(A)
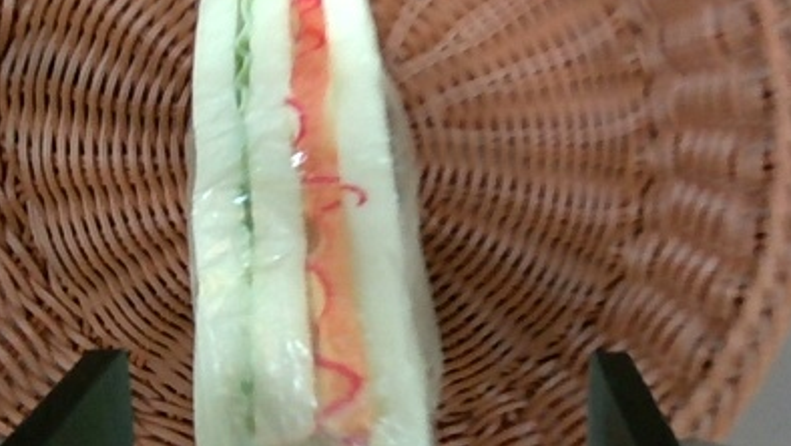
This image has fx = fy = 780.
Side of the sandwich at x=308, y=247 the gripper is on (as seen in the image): right
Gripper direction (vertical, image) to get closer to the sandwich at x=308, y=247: up.
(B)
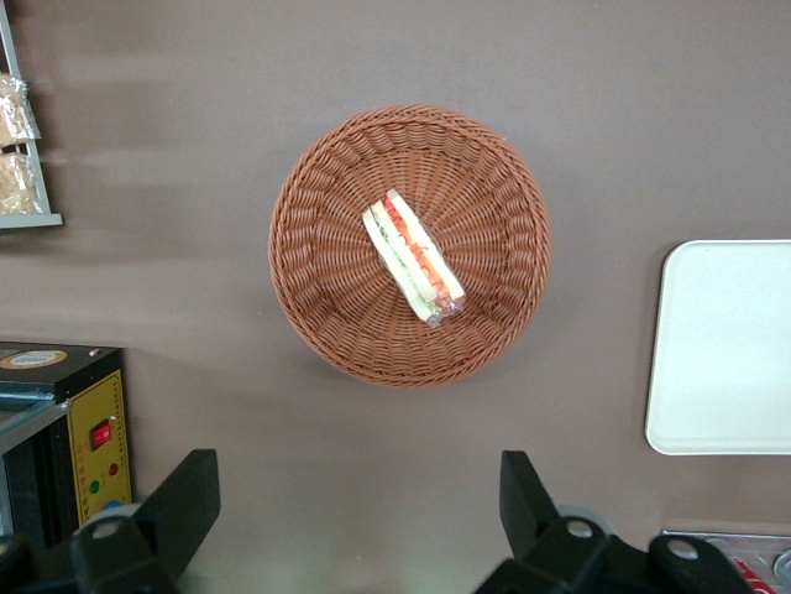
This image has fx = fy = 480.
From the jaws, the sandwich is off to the right as seen in the photo.
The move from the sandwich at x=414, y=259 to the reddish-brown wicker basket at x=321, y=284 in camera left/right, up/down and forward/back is 10.3 centimetres left, 2.1 centimetres down and 9.4 centimetres forward.
